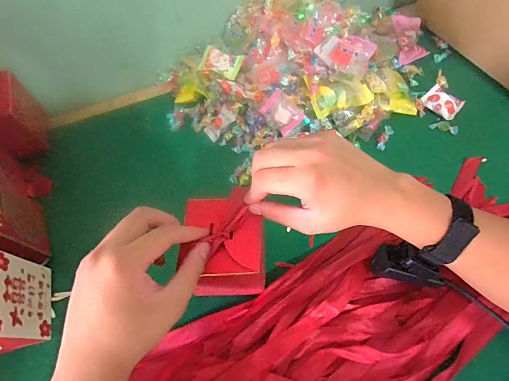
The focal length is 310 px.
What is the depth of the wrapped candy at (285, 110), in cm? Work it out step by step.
Opposite edges: (272, 94), (304, 125)
Actual size ≈ 6.4 cm
Size in pixels = √((304 − 272)² + (125 − 94)²) = 45 px
Depth = focal length × actual size / size in pixels = 310 × 6.4 / 45 = 44.1 cm
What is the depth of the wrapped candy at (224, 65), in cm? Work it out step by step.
Opposite edges: (202, 56), (240, 68)
Actual size ≈ 6.1 cm
Size in pixels = √((240 − 202)² + (68 − 56)²) = 40 px
Depth = focal length × actual size / size in pixels = 310 × 6.1 / 40 = 47.3 cm
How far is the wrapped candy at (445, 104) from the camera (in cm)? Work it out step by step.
Opposite edges: (426, 92), (457, 113)
Actual size ≈ 5.8 cm
Size in pixels = √((457 − 426)² + (113 − 92)²) = 37 px
Depth = focal length × actual size / size in pixels = 310 × 5.8 / 37 = 48.6 cm
